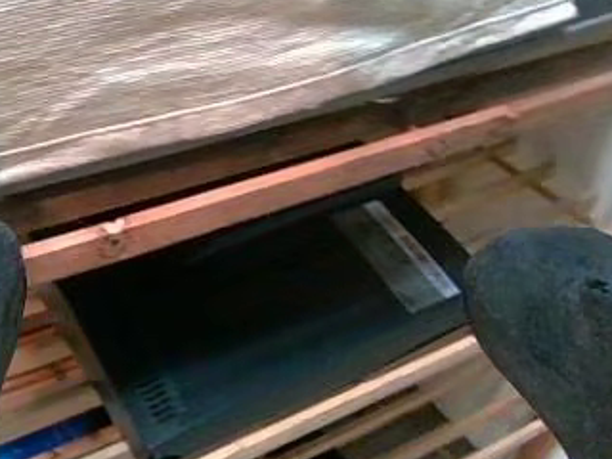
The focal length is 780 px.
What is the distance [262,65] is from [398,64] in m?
0.069

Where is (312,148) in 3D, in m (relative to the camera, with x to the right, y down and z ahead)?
(0.002, -0.036, 0.346)

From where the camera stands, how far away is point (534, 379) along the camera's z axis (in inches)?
3.78

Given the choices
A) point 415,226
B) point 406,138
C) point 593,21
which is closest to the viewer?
point 406,138

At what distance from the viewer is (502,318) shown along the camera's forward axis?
100 millimetres

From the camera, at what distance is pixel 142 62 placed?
0.263m

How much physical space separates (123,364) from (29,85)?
21.9cm

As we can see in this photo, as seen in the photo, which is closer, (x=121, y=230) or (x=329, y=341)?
(x=121, y=230)

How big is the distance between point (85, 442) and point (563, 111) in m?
0.312

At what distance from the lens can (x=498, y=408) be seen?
0.726 metres

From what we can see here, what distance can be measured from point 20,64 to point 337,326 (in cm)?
28.0

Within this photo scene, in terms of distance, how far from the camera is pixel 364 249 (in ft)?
1.692

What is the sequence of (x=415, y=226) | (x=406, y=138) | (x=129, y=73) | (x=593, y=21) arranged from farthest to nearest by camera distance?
(x=415, y=226)
(x=593, y=21)
(x=406, y=138)
(x=129, y=73)

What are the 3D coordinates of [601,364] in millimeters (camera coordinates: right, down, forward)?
(29, 14, 83)

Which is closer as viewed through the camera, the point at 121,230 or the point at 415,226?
the point at 121,230

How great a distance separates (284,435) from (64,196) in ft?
0.736

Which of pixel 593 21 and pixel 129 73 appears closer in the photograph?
pixel 129 73

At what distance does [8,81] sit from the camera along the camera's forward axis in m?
0.239

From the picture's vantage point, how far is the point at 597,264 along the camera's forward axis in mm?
87

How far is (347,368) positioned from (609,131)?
30.7cm

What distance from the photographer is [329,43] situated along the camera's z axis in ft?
1.004

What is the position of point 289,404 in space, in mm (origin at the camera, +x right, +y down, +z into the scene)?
(-11, 100, 447)

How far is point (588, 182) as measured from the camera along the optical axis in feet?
2.179
